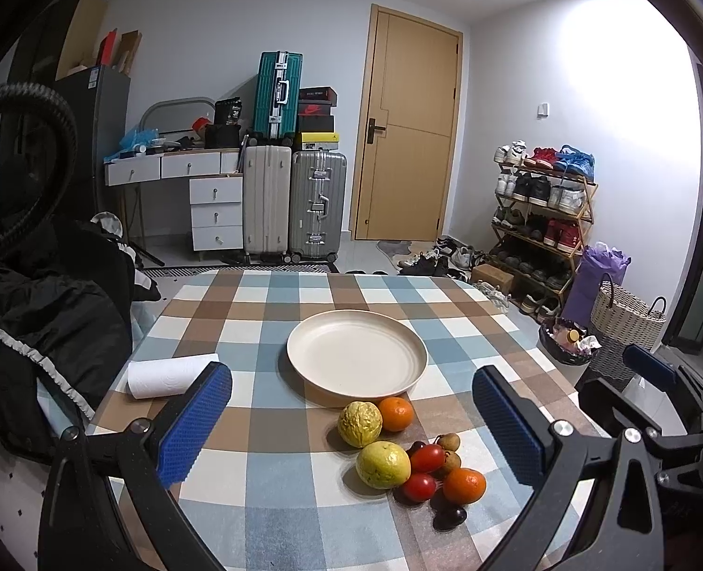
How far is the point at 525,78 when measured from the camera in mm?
1736

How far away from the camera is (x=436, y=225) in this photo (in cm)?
323.5

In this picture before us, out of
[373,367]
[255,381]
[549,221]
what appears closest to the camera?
[255,381]

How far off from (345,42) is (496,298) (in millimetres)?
2625

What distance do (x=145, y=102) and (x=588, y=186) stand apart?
11.679 ft

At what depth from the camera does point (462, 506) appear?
23.1 centimetres

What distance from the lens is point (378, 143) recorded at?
2628 millimetres

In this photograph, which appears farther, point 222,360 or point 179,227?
point 179,227

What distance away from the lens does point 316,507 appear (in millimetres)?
230

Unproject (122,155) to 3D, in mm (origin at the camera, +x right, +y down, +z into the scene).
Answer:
(-1723, -969, 1492)

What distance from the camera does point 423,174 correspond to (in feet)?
9.551

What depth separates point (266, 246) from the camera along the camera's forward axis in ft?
6.752

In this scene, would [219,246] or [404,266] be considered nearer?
[219,246]

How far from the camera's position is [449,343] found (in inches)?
20.82

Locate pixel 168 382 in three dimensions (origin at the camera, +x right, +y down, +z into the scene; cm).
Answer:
(-24.3, 12.9, 31.2)

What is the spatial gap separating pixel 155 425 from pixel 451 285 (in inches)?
31.87

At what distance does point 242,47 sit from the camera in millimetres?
1794

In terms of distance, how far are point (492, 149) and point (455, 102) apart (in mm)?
749

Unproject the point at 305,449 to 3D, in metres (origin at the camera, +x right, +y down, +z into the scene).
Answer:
(-0.054, 0.193, 0.298)

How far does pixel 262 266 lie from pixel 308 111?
1241mm

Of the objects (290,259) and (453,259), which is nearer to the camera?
(290,259)

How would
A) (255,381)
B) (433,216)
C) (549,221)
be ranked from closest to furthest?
(255,381) < (549,221) < (433,216)

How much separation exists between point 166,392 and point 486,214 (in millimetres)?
2942
